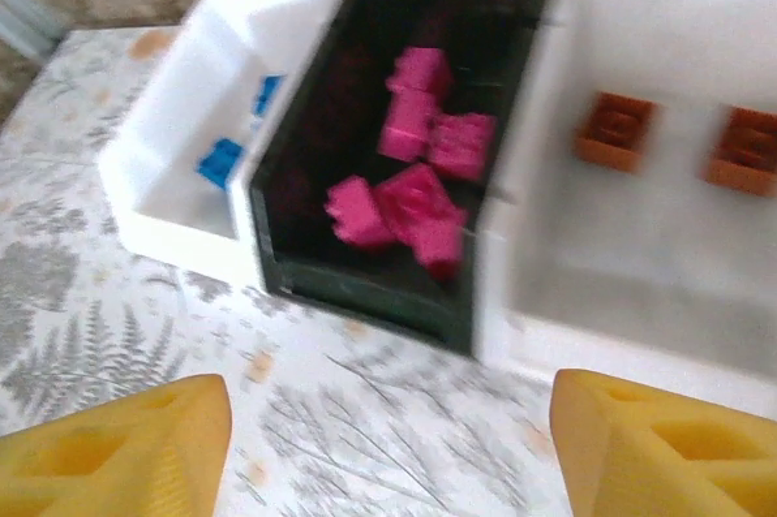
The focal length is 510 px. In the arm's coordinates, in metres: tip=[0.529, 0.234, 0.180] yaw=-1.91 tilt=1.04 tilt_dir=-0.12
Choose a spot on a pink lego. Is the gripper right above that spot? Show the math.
Pink lego: pixel (460, 139)
Spot straight below the gripper: (520, 467)
Offset right in the picture ≈ -0.003 m
Offset up in the picture ≈ 0.162 m
Picture right, in the arm's axes = (cos(yaw), sin(yaw)) = (cos(-1.91), sin(-1.91)) = (-0.333, -0.943)
Picture up, in the arm's axes = (-sin(yaw), cos(yaw)) = (0.943, -0.333)
Move = offset right × picture right + offset up × picture up = -0.003 × (-0.333, -0.943) + 0.162 × (0.943, -0.333) = (0.154, -0.051) m
Goal = tip + move = (0.529, 0.234) + (0.154, -0.051) = (0.683, 0.183) m
Distance to move = √(0.154² + (-0.051)²) = 0.162 m
Lined up (within 0.02 m)? 0.162 ≥ 0.02, so no
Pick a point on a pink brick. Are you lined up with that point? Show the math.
Pink brick: pixel (404, 136)
Spot straight below the gripper: (520, 467)
Offset right in the picture ≈ -0.033 m
Offset up in the picture ≈ 0.165 m
Picture right, in the arm's axes = (cos(yaw), sin(yaw)) = (cos(-1.91), sin(-1.91)) = (-0.333, -0.943)
Picture up, in the arm's axes = (-sin(yaw), cos(yaw)) = (0.943, -0.333)
Move = offset right × picture right + offset up × picture up = -0.033 × (-0.333, -0.943) + 0.165 × (0.943, -0.333) = (0.167, -0.024) m
Goal = tip + move = (0.529, 0.234) + (0.167, -0.024) = (0.696, 0.210) m
Distance to move = √(0.167² + (-0.024)²) = 0.169 m
Lined up (within 0.02 m)? 0.169 ≥ 0.02, so no
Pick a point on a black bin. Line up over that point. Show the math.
Black bin: pixel (483, 18)
Spot straight below the gripper: (520, 467)
Offset right in the picture ≈ 0.023 m (as if seen from straight overhead; perspective puts the point's pixel left of the landing spot)
Offset up in the picture ≈ 0.211 m
Picture right, in the arm's axes = (cos(yaw), sin(yaw)) = (cos(-1.91), sin(-1.91)) = (-0.333, -0.943)
Picture up, in the arm's axes = (-sin(yaw), cos(yaw)) = (0.943, -0.333)
Move = offset right × picture right + offset up × picture up = 0.023 × (-0.333, -0.943) + 0.211 × (0.943, -0.333) = (0.191, -0.092) m
Goal = tip + move = (0.529, 0.234) + (0.191, -0.092) = (0.720, 0.142) m
Distance to move = √(0.191² + (-0.092)²) = 0.212 m
Already lined up (within 0.02 m)? 0.212 ≥ 0.02, so no
